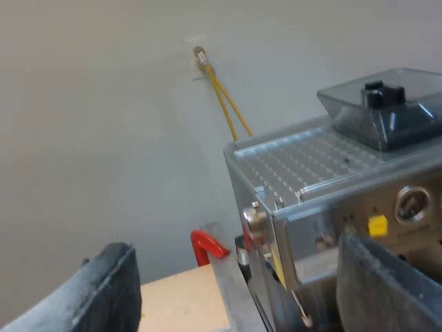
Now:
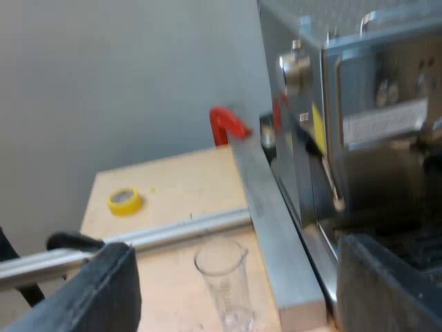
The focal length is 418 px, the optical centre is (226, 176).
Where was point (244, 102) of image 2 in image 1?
[221, 223]
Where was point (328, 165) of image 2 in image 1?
[293, 291]
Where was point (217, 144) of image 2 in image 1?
[199, 264]
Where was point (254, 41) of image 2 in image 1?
[225, 173]
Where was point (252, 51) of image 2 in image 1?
[224, 180]
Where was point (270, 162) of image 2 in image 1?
[247, 281]
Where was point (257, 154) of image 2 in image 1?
[235, 274]
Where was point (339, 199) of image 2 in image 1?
[307, 317]
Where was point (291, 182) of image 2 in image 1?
[266, 303]
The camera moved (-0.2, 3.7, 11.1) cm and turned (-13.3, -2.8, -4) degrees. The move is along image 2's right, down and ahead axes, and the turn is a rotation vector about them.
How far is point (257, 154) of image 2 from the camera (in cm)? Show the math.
Same point in image 1: (235, 274)
Lens distortion: small
Without the rotation = (235, 274) rotated by (13.3, 2.8, 4) degrees = (252, 176)
Shift in y = 176 - 154 = 22 px
Pixels from centre = 176 - 176 = 0 px
Depth = (focal length * move down - pixels from centre * move ahead) / shift = (418 * 3.7 - 0 * 11.1) / 22 = (1546.6 - 0) / 22 = 1546.6 / 22 = 70.3 cm
